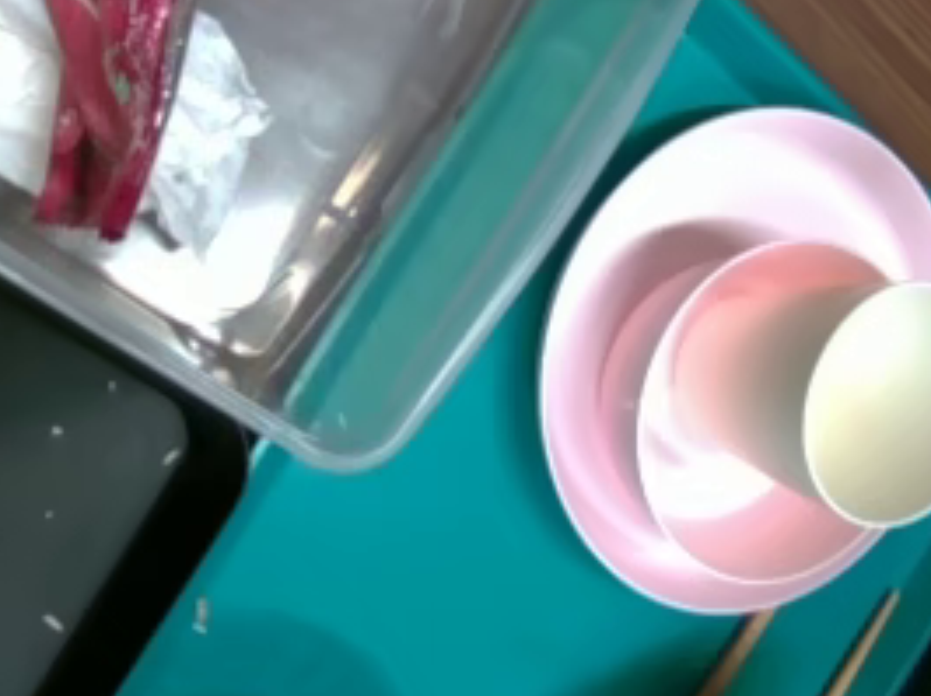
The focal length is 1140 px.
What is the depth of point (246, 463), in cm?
37.0
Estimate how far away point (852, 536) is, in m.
0.428
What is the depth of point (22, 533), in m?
0.358
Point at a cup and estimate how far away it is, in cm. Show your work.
Position in the image: (827, 368)
Opposite edges: (778, 480), (883, 278)
Span in the image = sqrt((883 - 778)^2 + (480 - 278)^2) = 228 px
Actual span: about 6.8 cm
Distance from the camera = focal length * actual span / span in the image = 1140 * 6.8 / 228 = 34.0 cm
